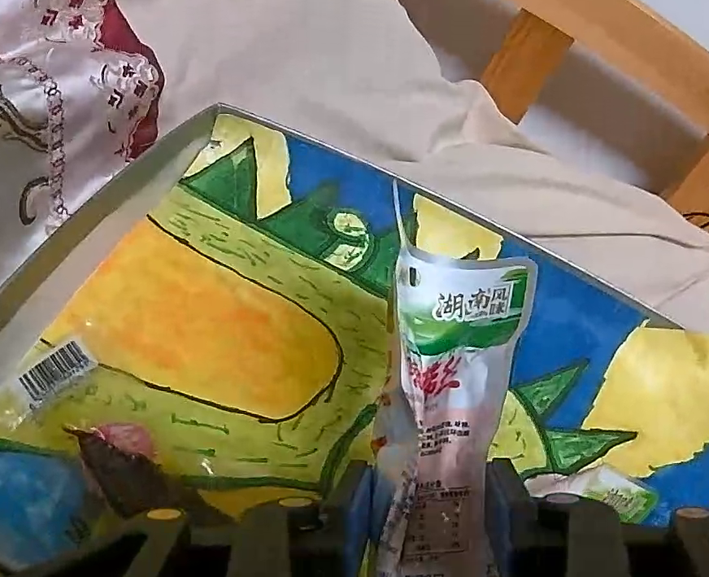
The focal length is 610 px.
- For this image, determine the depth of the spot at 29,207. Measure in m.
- Around 0.248 metres.
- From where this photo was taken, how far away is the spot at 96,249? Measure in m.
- Around 0.245 metres.
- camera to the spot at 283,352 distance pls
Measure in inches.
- Around 10.0 inches.
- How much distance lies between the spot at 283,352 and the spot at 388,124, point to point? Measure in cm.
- Around 19.4 centimetres.
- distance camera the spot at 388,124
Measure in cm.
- Around 38.4 centimetres.
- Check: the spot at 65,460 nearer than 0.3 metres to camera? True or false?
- True.
